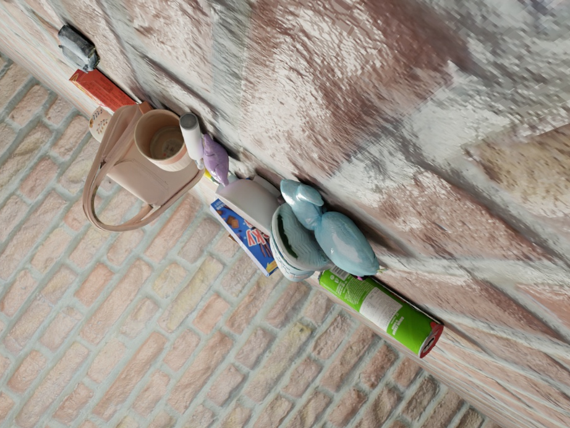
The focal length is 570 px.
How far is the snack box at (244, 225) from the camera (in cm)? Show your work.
Endpoints: (215, 192), (276, 263)
Actual size ≈ 15.9 cm
Apparent size = √((276 − 215)² + (263 − 192)²) = 94 px
Depth = focal length × actual size ÷ apparent size = 570 × 15.9 ÷ 94 = 96.4 cm
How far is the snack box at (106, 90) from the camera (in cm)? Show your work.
Endpoints: (77, 69), (121, 106)
Actual size ≈ 11.3 cm
Apparent size = √((121 − 77)² + (106 − 69)²) = 57 px
Depth = focal length × actual size ÷ apparent size = 570 × 11.3 ÷ 57 = 113.0 cm
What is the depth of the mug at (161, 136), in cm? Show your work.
Endpoints: (150, 109), (172, 172)
Actual size ≈ 10.9 cm
Apparent size = √((172 − 150)² + (172 − 109)²) = 67 px
Depth = focal length × actual size ÷ apparent size = 570 × 10.9 ÷ 67 = 92.7 cm
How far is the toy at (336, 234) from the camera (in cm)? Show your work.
Endpoints: (292, 180), (369, 276)
Actual size ≈ 15.5 cm
Apparent size = √((369 − 292)² + (276 − 180)²) = 123 px
Depth = focal length × actual size ÷ apparent size = 570 × 15.5 ÷ 123 = 71.8 cm
